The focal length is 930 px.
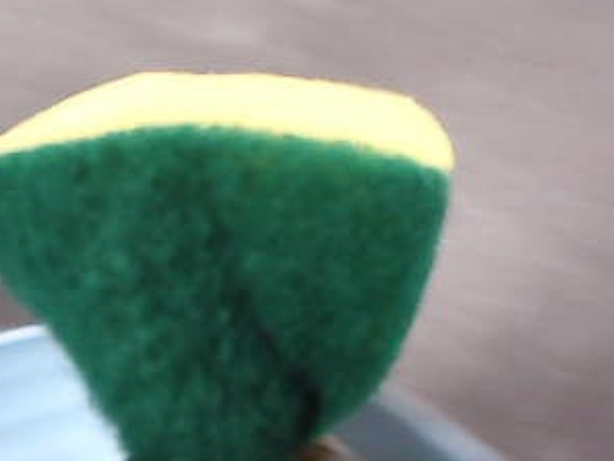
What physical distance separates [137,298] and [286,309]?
0.016 meters

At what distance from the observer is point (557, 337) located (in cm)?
32.8

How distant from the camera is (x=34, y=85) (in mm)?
389

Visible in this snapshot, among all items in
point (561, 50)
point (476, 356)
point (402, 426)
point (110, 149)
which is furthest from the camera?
point (561, 50)

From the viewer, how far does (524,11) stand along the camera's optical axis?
15.97 inches

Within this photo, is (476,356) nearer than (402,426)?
No

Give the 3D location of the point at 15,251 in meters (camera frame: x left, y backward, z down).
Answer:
(0.031, -0.098, 0.002)

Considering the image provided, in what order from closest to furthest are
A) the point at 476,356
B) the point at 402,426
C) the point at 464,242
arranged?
the point at 402,426
the point at 476,356
the point at 464,242

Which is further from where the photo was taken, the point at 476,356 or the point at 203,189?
the point at 476,356

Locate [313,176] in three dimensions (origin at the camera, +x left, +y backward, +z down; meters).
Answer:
(-0.001, -0.096, -0.006)

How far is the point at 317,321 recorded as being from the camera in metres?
0.100

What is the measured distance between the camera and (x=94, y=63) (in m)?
0.395

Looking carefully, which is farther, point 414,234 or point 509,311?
point 509,311

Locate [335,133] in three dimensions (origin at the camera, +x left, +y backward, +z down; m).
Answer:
(-0.003, -0.099, -0.010)

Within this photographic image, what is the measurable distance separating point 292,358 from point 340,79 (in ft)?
0.980

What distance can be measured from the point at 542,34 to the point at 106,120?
13.07 inches

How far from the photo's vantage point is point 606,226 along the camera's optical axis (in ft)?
1.149

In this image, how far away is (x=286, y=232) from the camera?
9.7 centimetres

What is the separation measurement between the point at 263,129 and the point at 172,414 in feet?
0.103

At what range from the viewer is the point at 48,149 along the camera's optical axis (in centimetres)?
9.5

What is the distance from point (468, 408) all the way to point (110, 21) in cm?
22.6

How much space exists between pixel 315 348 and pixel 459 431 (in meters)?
0.222

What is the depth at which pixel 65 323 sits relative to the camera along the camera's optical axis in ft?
0.319
